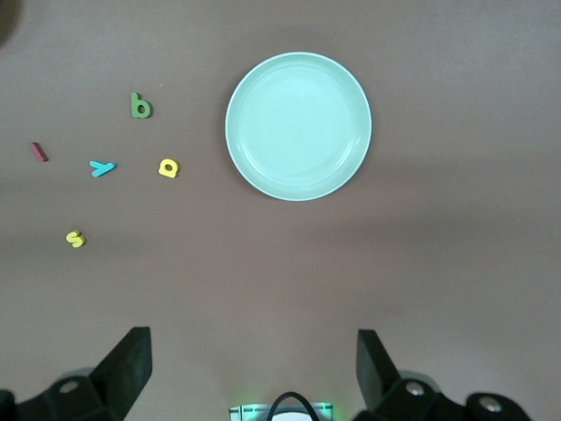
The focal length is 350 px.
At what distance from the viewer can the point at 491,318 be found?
0.613m

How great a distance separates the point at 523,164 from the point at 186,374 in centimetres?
66.2

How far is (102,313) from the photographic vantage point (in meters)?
0.588

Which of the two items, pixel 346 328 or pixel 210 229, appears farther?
pixel 346 328

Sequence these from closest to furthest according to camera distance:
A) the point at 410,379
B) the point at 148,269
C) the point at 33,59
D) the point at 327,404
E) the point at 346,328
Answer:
the point at 410,379
the point at 33,59
the point at 148,269
the point at 346,328
the point at 327,404

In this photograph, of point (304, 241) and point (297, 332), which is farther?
point (297, 332)

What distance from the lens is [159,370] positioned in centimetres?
63.1

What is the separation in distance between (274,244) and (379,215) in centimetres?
17.0

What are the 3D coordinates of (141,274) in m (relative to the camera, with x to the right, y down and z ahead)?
(-0.225, 0.104, 0.567)

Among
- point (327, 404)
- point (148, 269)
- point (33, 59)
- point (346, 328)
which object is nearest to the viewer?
point (33, 59)

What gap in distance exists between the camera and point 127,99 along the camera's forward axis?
0.478m

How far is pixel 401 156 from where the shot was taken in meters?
0.514

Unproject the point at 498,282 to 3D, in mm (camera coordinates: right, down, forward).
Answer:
(369, 123, 590)

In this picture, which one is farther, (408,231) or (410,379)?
(408,231)

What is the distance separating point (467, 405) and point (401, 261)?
0.495 m

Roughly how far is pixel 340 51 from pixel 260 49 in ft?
0.349

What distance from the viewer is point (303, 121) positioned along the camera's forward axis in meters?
0.491

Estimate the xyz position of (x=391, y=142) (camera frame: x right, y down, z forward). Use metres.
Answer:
(0.162, -0.099, 0.508)

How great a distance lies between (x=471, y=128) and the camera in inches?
19.85

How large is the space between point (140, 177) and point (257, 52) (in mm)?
245

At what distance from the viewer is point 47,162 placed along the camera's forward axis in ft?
1.647

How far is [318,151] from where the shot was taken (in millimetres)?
505

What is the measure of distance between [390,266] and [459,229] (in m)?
0.123
